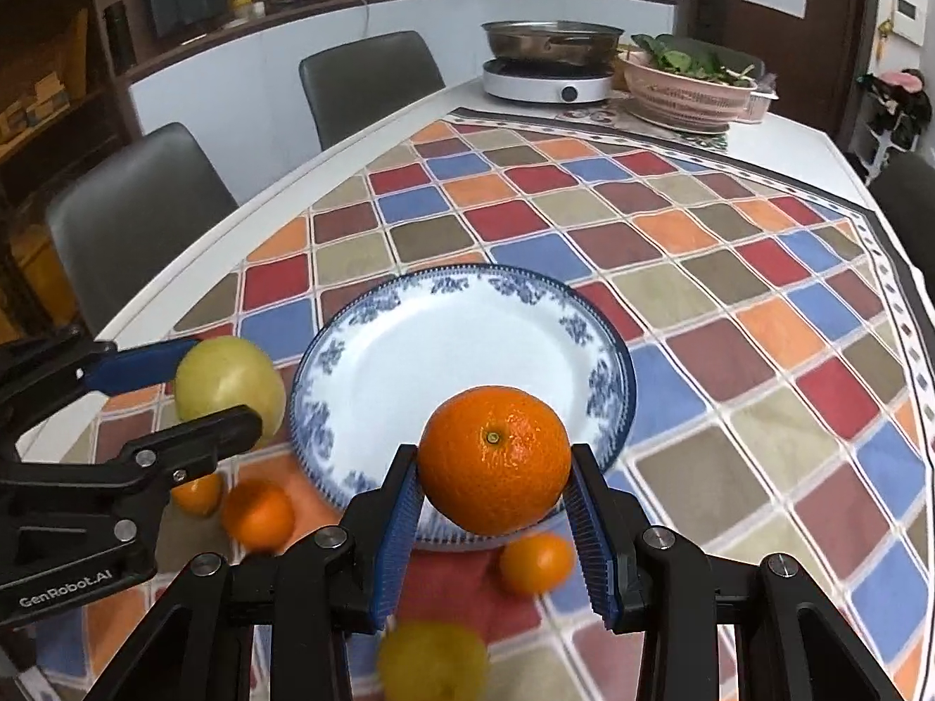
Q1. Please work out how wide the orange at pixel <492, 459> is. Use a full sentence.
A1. A gripper closing on the orange at pixel <492, 459> needs an opening of about 3.8 cm.

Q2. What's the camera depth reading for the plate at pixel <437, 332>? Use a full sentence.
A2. The estimated depth of the plate at pixel <437, 332> from the camera is 31.0 cm.

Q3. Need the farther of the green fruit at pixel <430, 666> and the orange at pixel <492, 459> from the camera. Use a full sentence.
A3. Of the green fruit at pixel <430, 666> and the orange at pixel <492, 459>, the more remote from the camera is the green fruit.

